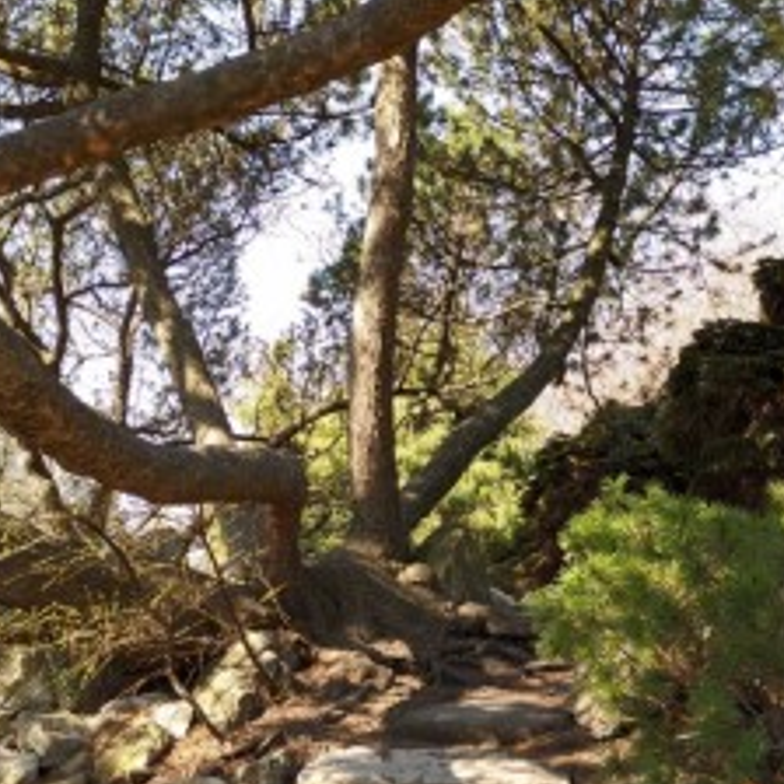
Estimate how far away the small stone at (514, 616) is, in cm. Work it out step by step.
Opposite edges: (498, 587), (498, 636)
Actual size ≈ 21.4 cm
Size in the image = 636 - 587 = 49 px
Focal length ≈ 1290 px
Depth = focal length · actual size / size in the image = 1290 · 21.4 / 49 = 563.4 cm
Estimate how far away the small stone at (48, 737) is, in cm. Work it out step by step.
Opposite edges: (15, 739), (90, 739)
Actual size ≈ 26.5 cm
Size in the image = 90 - 15 = 75 px
Depth = focal length · actual size / size in the image = 1290 · 26.5 / 75 = 455.8 cm
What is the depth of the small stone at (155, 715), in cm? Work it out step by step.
Opposite edges: (110, 702), (192, 726)
Actual size ≈ 30.5 cm
Size in the image = √((192 - 110)² + (726 - 702)²) = 85 px
Depth = focal length · actual size / size in the image = 1290 · 30.5 / 85 = 462.9 cm
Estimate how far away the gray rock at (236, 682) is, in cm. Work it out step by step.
Opposite edges: (270, 650), (204, 724)
Actual size ≈ 35.8 cm
Size in the image = √((270 - 204)² + (724 - 650)²) = 99 px
Depth = focal length · actual size / size in the image = 1290 · 35.8 / 99 = 466.5 cm
